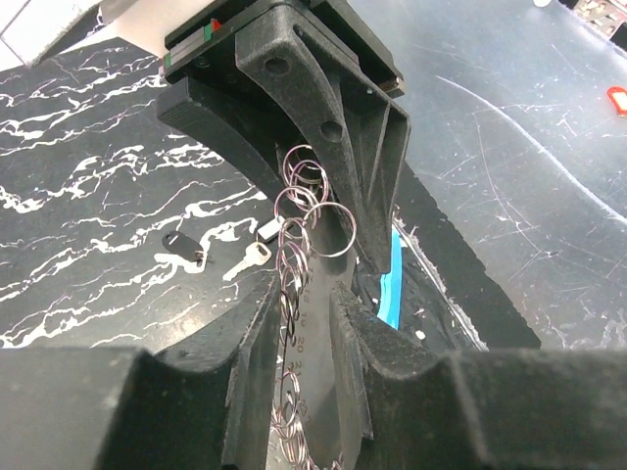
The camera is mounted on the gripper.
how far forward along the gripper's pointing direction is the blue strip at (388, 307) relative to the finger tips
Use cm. 3.4 cm
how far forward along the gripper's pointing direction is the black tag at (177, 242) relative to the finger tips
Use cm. 16.7 cm
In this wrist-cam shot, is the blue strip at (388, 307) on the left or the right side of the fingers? Right
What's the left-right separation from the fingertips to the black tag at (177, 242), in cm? 13.1 cm to the left
